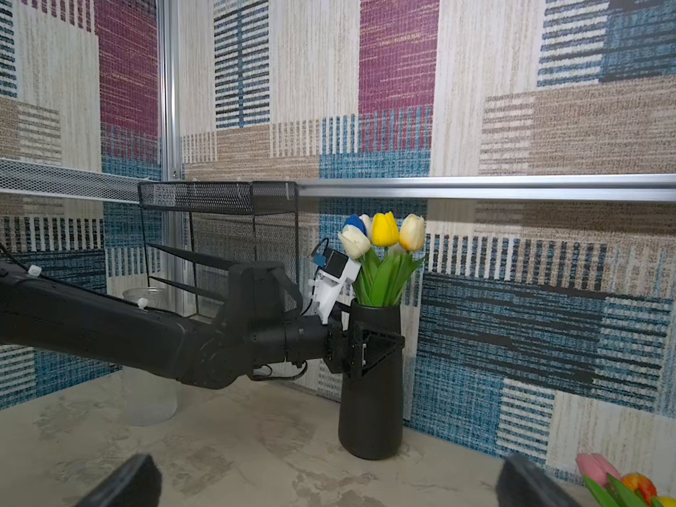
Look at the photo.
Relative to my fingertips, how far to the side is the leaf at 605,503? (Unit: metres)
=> right: 0.299
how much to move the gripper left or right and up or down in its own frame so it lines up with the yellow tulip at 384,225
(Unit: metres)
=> right: 0.081 / down: 0.070
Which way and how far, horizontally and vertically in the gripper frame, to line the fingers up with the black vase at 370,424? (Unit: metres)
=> right: 0.065 / down: 0.318
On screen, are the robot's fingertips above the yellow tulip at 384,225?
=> no
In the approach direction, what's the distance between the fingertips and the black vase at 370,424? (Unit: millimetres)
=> 304
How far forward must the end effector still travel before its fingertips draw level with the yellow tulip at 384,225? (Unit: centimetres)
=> 39.8
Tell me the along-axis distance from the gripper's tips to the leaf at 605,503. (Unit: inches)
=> 6.8
